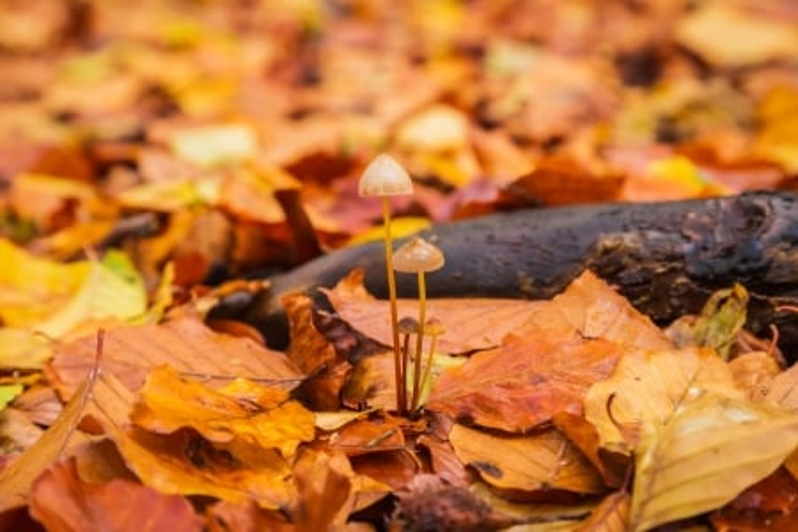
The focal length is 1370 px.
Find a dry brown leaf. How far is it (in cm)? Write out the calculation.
Position in the image: (174, 353)
Edge pixels: (54, 357), (291, 364)
Apparent span = √((291 − 54)² + (364 − 357)²) = 237 px
Physical span ≈ 7.9 cm
Distance from the camera = focal length × physical span ÷ apparent span = 1370 × 7.9 ÷ 237 = 45.7 cm
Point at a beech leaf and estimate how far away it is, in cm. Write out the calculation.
Position in the image: (524, 382)
Edge pixels: (428, 406), (628, 348)
Apparent span = √((628 − 428)² + (406 − 348)²) = 208 px
Physical span ≈ 6.4 cm
Distance from the camera = focal length × physical span ÷ apparent span = 1370 × 6.4 ÷ 208 = 42.2 cm
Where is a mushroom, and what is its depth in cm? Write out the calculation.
Position in the image: (387, 187)
Edge pixels: (382, 155), (401, 412)
Apparent span = √((401 − 382)² + (412 − 155)²) = 258 px
Physical span ≈ 7.3 cm
Distance from the camera = focal length × physical span ÷ apparent span = 1370 × 7.3 ÷ 258 = 38.8 cm
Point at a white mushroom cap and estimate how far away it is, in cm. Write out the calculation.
Position in the image: (385, 178)
Edge pixels: (360, 178), (412, 181)
Apparent span = √((412 − 360)² + (181 − 178)²) = 52 px
Physical span ≈ 1.5 cm
Distance from the camera = focal length × physical span ÷ apparent span = 1370 × 1.5 ÷ 52 = 39.5 cm
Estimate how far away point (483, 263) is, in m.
0.499
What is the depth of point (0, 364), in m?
0.476
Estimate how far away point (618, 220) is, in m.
0.496
